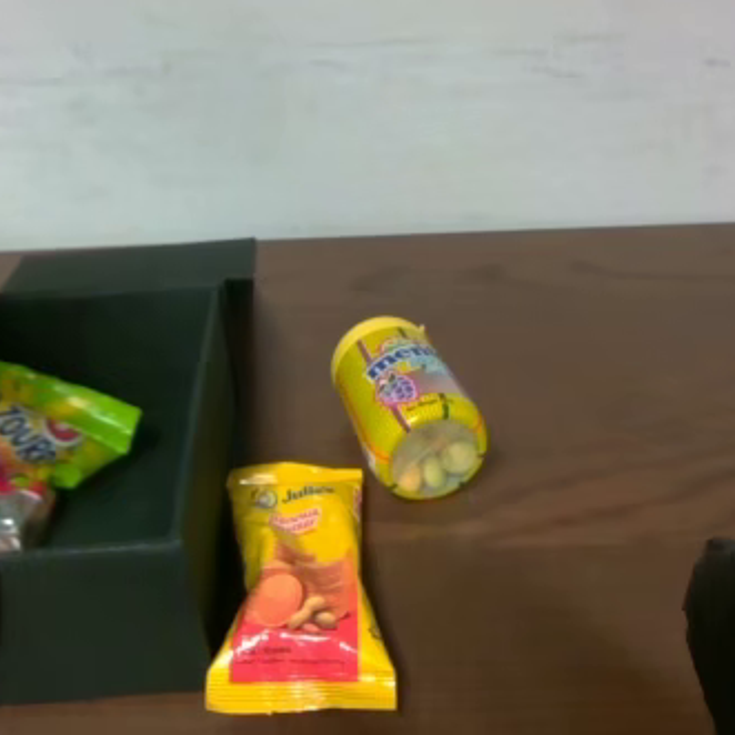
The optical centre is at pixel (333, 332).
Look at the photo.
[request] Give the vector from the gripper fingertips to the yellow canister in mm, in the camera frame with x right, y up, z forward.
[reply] (36, -1, 217)
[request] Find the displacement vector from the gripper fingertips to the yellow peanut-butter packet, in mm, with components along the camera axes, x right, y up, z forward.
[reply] (-10, -79, 154)
